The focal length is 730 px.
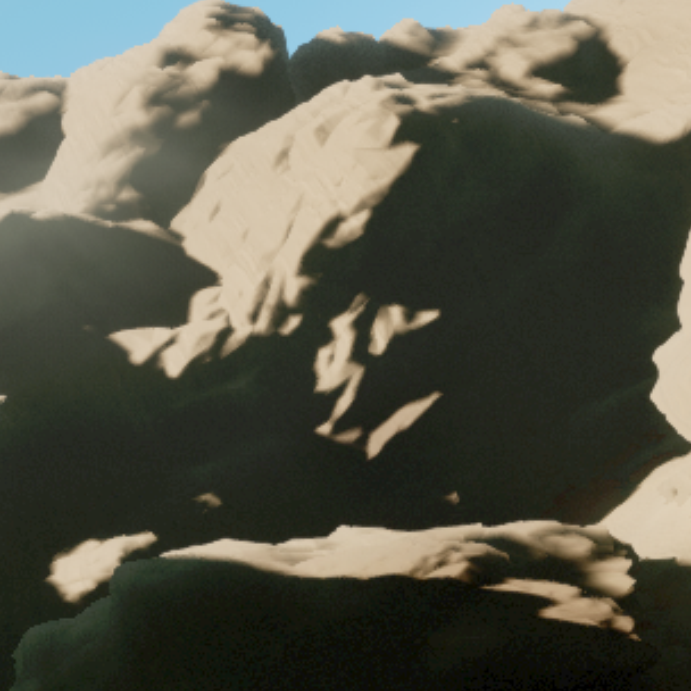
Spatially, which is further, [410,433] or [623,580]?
[410,433]

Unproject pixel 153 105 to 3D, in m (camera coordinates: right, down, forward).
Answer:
(-19.64, -24.50, 74.75)

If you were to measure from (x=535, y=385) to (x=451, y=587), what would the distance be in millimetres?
38706

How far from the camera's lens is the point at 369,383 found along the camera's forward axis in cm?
5553

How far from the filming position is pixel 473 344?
55.4m

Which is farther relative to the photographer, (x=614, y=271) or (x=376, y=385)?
(x=614, y=271)

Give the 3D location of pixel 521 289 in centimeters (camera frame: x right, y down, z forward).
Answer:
(1468, -463, 6064)

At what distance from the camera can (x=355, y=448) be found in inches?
2058

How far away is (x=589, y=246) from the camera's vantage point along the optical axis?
2534 inches

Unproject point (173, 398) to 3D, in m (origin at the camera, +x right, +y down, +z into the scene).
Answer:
(-13.12, 4.10, 55.62)

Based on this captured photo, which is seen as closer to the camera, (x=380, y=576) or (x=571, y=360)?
(x=380, y=576)

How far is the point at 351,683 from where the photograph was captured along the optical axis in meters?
17.5

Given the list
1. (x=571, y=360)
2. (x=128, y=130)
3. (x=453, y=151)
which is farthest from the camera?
(x=128, y=130)

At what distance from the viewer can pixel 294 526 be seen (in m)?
48.3

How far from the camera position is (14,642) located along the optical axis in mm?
37393

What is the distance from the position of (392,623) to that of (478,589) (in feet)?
8.72

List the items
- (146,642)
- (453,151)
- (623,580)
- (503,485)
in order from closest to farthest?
(146,642) → (623,580) → (503,485) → (453,151)

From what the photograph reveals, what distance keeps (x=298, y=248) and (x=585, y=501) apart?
2856 cm

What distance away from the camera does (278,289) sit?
57014 millimetres

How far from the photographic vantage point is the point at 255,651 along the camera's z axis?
19.2m

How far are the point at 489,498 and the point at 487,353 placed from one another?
11.3 metres

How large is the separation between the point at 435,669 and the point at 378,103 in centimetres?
5314

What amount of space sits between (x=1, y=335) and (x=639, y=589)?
52809mm
